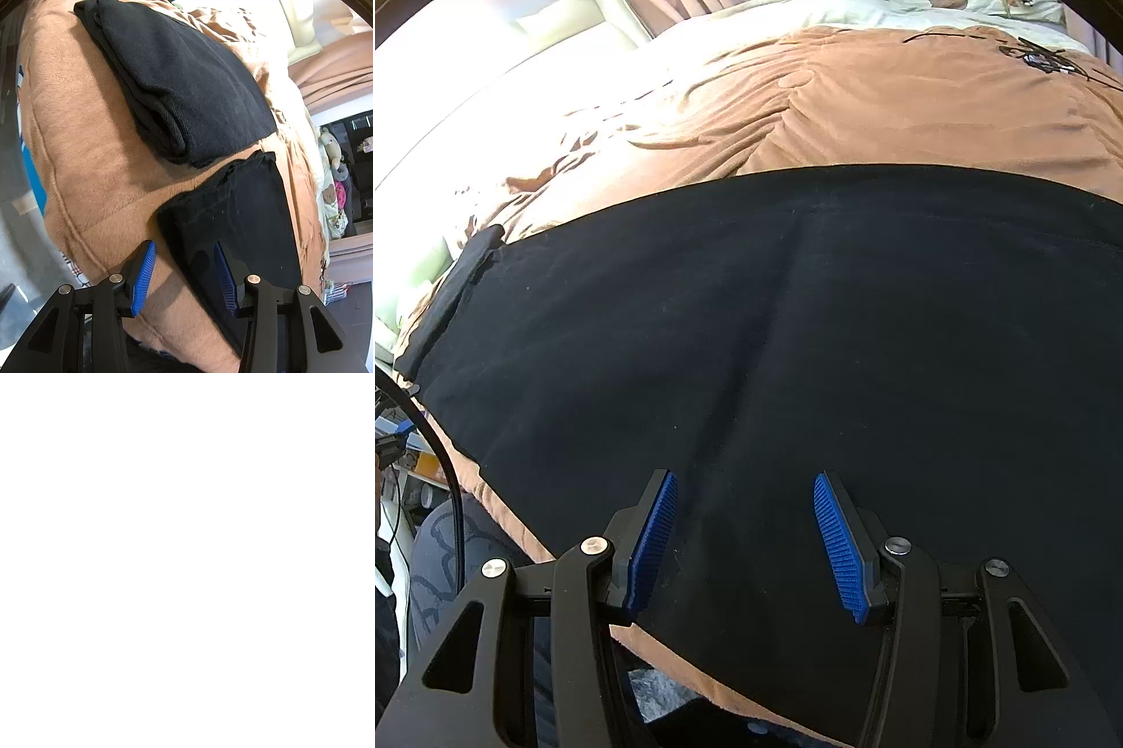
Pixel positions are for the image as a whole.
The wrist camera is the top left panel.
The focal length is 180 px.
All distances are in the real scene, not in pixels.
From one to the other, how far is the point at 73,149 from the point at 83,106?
3.4 centimetres

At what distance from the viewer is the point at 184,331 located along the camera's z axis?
0.111 metres

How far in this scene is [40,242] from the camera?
387 mm

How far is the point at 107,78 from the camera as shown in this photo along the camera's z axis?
120 millimetres

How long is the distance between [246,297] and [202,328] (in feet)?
0.324

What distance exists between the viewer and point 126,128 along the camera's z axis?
0.402 feet

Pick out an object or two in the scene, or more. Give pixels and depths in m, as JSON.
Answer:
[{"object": "pants", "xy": [245, 218], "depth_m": 0.188}, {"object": "blanket", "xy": [90, 160], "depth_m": 0.102}]

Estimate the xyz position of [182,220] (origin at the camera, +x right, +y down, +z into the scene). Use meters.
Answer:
(-0.003, 0.025, 0.130)

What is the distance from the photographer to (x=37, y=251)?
1.209 ft

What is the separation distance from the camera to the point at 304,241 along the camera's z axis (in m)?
0.471

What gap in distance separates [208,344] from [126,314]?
0.418ft

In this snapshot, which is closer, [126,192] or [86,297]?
[86,297]

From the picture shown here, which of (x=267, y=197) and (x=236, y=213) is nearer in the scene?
(x=236, y=213)

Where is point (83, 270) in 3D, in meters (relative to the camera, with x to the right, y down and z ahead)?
(-0.066, 0.052, 0.091)

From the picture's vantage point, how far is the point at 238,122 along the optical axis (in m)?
0.182

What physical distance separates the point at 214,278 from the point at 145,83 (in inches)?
6.32

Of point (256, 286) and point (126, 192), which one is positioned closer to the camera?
point (256, 286)

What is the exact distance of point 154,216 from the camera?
0.407ft
